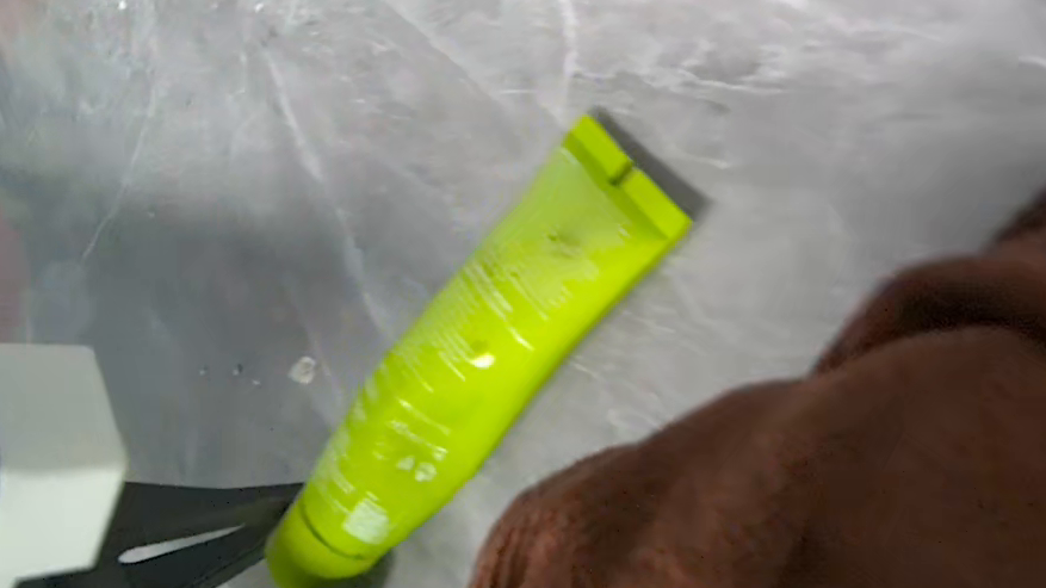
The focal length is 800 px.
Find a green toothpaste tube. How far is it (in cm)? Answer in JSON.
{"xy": [559, 260], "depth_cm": 19.7}
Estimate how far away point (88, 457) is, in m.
0.144
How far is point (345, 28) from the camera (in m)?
0.283
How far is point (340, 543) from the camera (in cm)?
22.5
